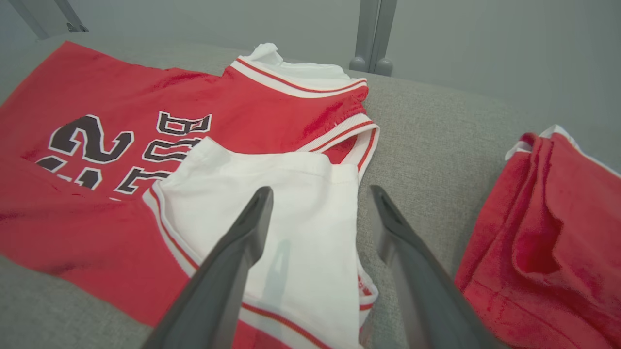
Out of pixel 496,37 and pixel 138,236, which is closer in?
Pixel 138,236.
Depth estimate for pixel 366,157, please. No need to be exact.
20cm.
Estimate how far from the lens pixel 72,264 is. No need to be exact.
15cm.
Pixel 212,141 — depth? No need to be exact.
19cm.
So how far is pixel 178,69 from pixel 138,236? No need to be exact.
19cm.
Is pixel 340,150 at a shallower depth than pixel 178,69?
Yes.
